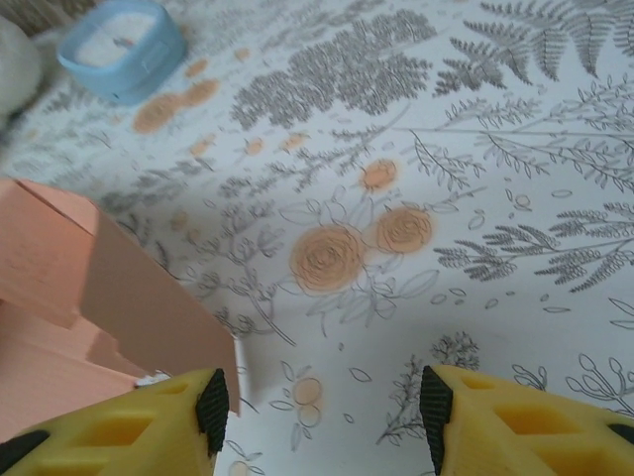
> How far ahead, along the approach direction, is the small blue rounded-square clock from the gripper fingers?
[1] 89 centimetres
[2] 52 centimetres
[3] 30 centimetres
[3] 30 centimetres
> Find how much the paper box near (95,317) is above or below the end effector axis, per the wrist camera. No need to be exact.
1 centimetre up.
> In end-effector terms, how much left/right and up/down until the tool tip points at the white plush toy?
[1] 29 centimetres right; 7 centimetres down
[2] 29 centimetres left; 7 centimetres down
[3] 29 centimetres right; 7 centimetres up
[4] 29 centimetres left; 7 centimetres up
[4] 29 centimetres left; 7 centimetres up
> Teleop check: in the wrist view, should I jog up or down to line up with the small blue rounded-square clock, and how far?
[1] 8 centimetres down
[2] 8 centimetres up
[2] 8 centimetres up
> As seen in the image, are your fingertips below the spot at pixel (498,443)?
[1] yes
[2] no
[2] no
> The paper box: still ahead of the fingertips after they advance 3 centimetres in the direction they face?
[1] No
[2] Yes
[1] No
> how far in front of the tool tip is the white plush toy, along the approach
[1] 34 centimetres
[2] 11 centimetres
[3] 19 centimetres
[1] 34 centimetres
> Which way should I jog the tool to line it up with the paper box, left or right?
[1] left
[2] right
[1] left
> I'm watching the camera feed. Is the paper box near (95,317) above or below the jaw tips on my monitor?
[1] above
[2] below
[1] above
